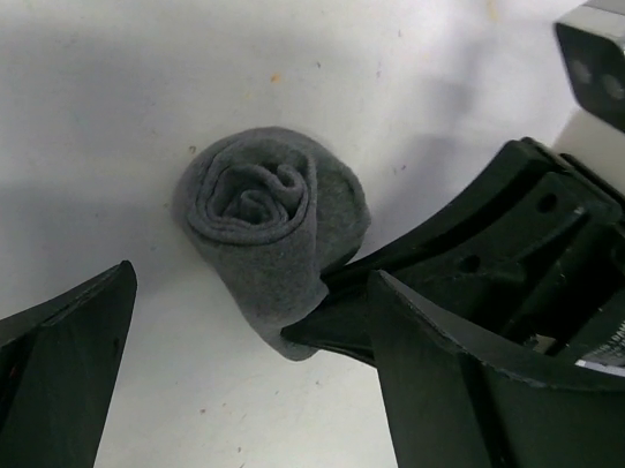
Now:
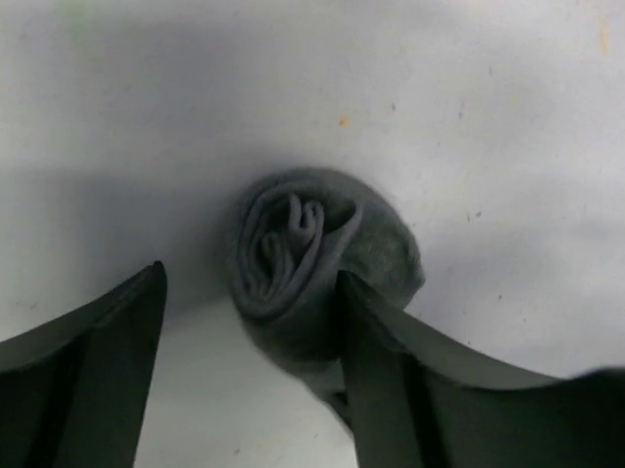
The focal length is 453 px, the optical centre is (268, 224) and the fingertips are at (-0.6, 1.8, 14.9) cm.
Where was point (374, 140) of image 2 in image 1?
[305, 95]
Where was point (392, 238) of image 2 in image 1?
[339, 181]
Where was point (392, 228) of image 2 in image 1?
[338, 172]
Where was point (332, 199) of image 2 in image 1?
[282, 152]
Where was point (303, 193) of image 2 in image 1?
[255, 149]
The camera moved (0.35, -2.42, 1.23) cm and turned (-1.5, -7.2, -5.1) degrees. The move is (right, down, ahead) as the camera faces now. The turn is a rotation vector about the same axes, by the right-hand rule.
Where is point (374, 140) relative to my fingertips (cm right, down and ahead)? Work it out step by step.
In image 1: (305, 95)
Lens distortion: small
Without the rotation = (305, 95) rotated by (1.5, 7.2, 5.1) degrees = (376, 86)
Shift in y = 86 - 140 = -54 px
Pixels from centre = 86 - 224 = -138 px
Depth = (focal length * move down - pixels from centre * move ahead) / shift = (453 * (-2.42) - (-138) * 1.23) / (-54) = (-1096.26 - (-169.74)) / (-54) = -926.52 / (-54) = 17.2 cm
Right of the camera = (x - centre x) * depth / focal length = (374 - 268) * 17.2 / 453 = 4.0 cm
Down from the camera = (y - centre y) * depth / focal length = (140 - 224) * 17.2 / 453 = -3.2 cm
Offset = (right, down, depth) - fingertips = (4.0, -3.2, 17.2) - (-0.6, 1.8, 14.9) = (4.6, -5.0, 2.3) cm
Between the fingers? no
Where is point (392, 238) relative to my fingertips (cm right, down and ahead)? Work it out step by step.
In image 1: (339, 181)
Lens distortion: small
Without the rotation = (339, 181) rotated by (1.5, 7.2, 5.1) degrees = (403, 177)
Shift in y = 177 - 238 = -61 px
Pixels from centre = 177 - 224 = -47 px
Depth = (focal length * move down - pixels from centre * move ahead) / shift = (453 * (-2.42) - (-47) * 1.23) / (-61) = (-1096.26 - (-57.81)) / (-61) = -1038.45 / (-61) = 17.0 cm
Right of the camera = (x - centre x) * depth / focal length = (392 - 268) * 17.0 / 453 = 4.7 cm
Down from the camera = (y - centre y) * depth / focal length = (238 - 224) * 17.0 / 453 = 0.5 cm
Offset = (right, down, depth) - fingertips = (4.7, 0.5, 17.0) - (-0.6, 1.8, 14.9) = (5.3, -1.3, 2.1) cm
Between the fingers? no
